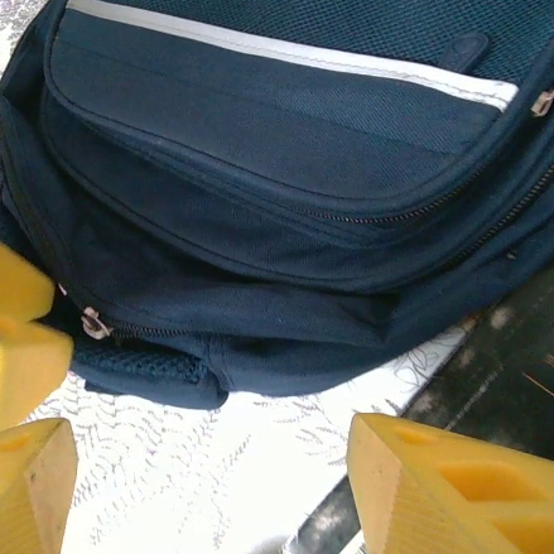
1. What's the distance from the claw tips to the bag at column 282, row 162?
I estimate 12.2 cm.
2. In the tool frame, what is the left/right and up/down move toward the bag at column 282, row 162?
Move the gripper 2.9 cm to the right and 2.3 cm up.
